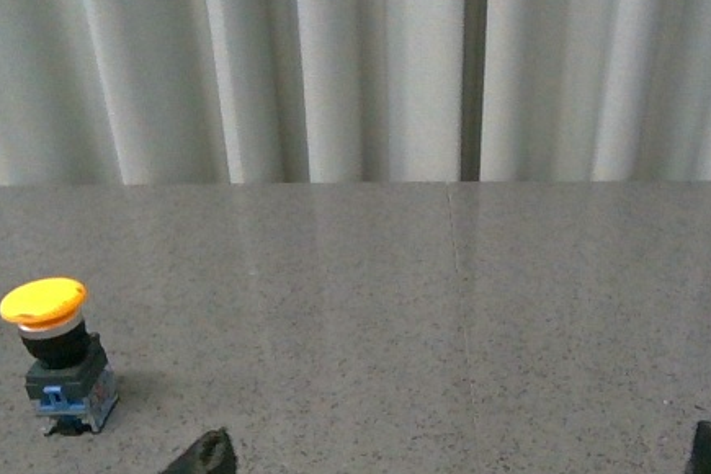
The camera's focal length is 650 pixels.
Q1. Estimate how much forward motion is left before the fingertips come level with the yellow button at <46, 301>. Answer in a sentence.
A1. The forward distance from the fingertips along the gripper's axis to the yellow button at <46, 301> is 19.1 cm.

Q2. Is the yellow button at <46, 301> sitting left or right of the fingertips? Answer in a sentence.
A2. To line up with the yellow button at <46, 301>, the gripper must shift left.

